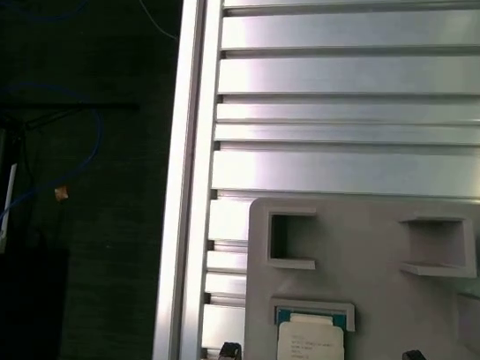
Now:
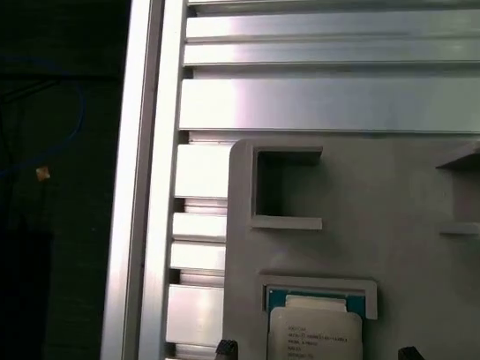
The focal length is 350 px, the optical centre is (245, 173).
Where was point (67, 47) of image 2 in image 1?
[86, 76]
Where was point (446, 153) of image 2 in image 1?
[406, 211]
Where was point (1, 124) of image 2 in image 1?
[23, 147]
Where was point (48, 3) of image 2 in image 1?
[69, 35]
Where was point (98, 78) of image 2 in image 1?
[114, 106]
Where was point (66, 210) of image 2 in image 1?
[82, 228]
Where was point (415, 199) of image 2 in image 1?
[383, 245]
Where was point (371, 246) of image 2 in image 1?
[351, 278]
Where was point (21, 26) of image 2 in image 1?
[44, 56]
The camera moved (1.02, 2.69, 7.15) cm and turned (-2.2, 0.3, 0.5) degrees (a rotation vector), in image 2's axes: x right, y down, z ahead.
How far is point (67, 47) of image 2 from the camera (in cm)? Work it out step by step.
Same point in image 1: (86, 76)
Lens distortion: small
Without the rotation = (86, 76) rotated by (2.2, -0.3, -0.5) degrees = (81, 63)
Parallax in y = 63 − 47 = 16 px
Pixels from centre = 63 − 173 = -110 px
Depth = (focal length × move down − pixels from centre × move ahead) / parallax = (350 × 2.69 − (-110) × 7.15) / 16 = (941.5 − (-786.5)) / 16 = 1728 / 16 = 108.0 cm
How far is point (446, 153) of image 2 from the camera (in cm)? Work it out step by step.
Same point in image 1: (406, 211)
Lens distortion: small
Without the rotation = (406, 211) rotated by (2.2, -0.3, -0.5) degrees = (404, 196)
Parallax in y = 196 − 153 = 43 px
Pixels from centre = 196 − 173 = 23 px
Depth = (focal length × move down − pixels from centre × move ahead) / parallax = (350 × 2.69 − 23 × 7.15) / 43 = (941.5 − 164.45) / 43 = 777.05 / 43 = 18.1 cm
